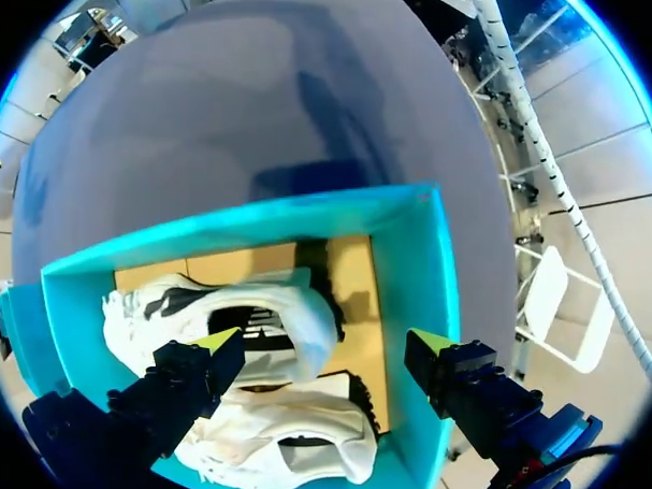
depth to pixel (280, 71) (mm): 253
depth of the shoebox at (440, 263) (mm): 109
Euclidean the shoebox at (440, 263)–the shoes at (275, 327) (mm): 150
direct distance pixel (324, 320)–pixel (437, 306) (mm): 71
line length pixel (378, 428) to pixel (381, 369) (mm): 102
